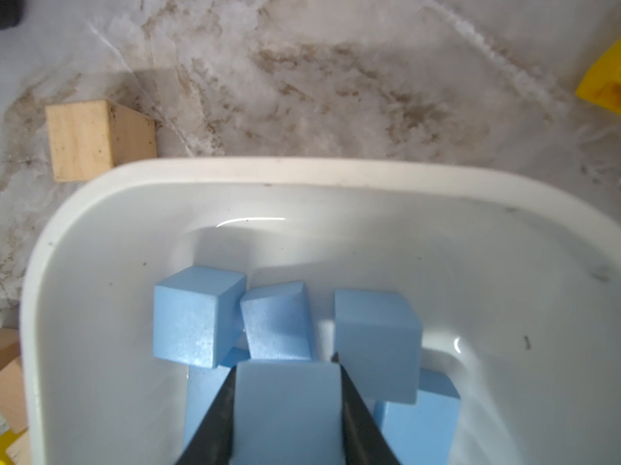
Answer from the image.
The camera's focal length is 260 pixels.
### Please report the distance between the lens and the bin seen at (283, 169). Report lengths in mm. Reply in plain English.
Maybe 57 mm.

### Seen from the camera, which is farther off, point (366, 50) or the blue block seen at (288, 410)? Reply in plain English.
Farther: point (366, 50)

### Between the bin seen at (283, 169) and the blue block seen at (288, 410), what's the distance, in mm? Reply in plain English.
About 59 mm.

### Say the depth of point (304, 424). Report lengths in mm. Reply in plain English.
Point (304, 424) sits about 70 mm away.

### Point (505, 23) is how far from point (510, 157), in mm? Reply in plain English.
My estimate is 48 mm.

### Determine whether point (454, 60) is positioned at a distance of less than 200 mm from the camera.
yes

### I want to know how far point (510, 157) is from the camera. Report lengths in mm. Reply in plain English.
Looks like 115 mm.

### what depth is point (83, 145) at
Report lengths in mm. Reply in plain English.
Somewhere near 98 mm.

